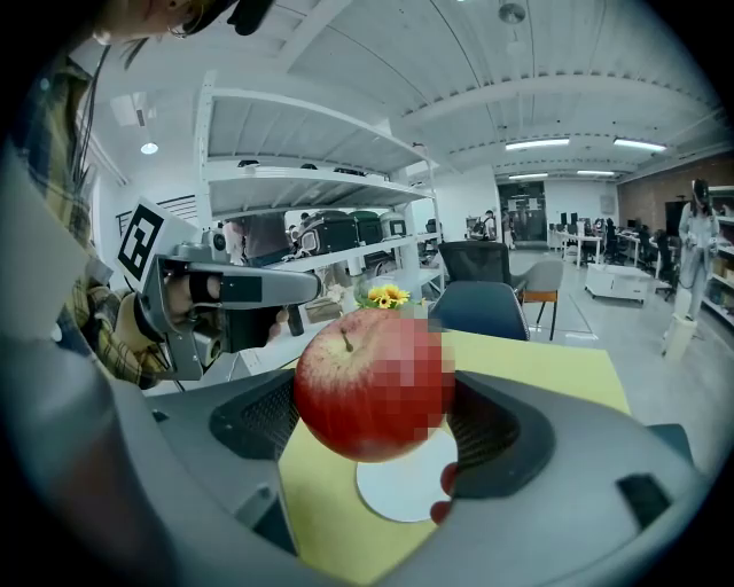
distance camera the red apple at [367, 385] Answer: 60 mm
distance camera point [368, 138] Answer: 1077 mm
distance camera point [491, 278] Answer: 970 mm
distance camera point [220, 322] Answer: 141 mm
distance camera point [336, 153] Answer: 1259 mm
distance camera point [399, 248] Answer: 2309 mm
